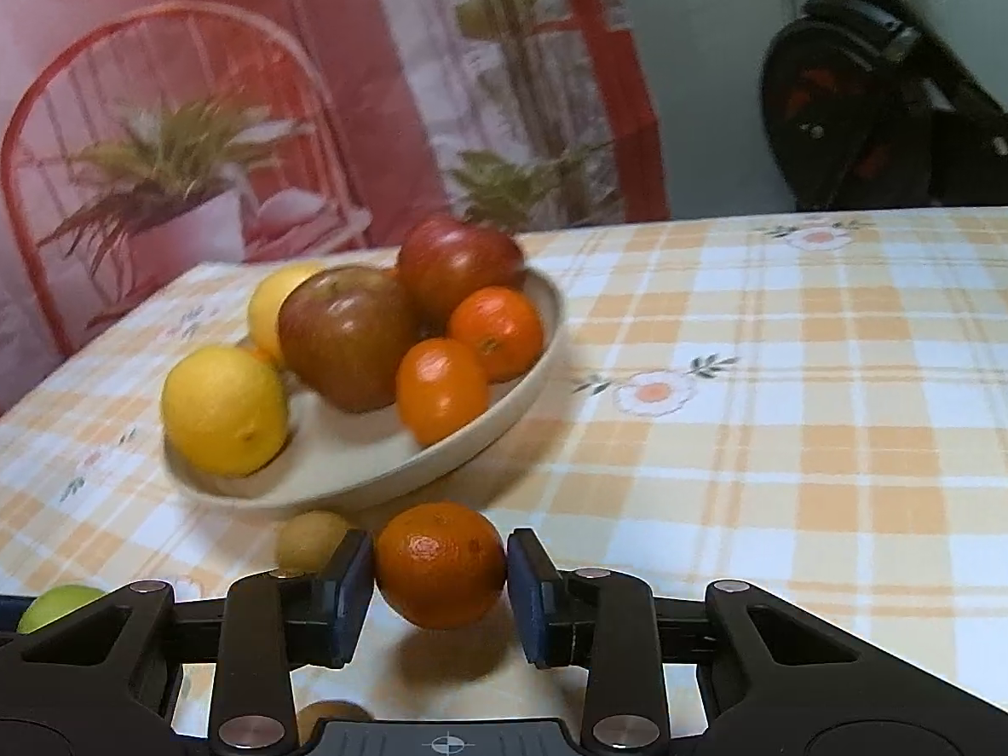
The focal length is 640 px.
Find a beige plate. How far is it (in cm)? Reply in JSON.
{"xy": [343, 460], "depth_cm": 26.1}
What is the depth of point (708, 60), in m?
1.193
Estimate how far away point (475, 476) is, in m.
0.234
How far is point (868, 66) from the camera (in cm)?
81.3
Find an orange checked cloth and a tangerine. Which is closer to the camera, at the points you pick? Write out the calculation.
Orange checked cloth: at (893, 421), depth ≈ 17.8 cm
Tangerine: at (438, 556), depth ≈ 13.4 cm
Depths: 13.4 < 17.8
Answer: tangerine
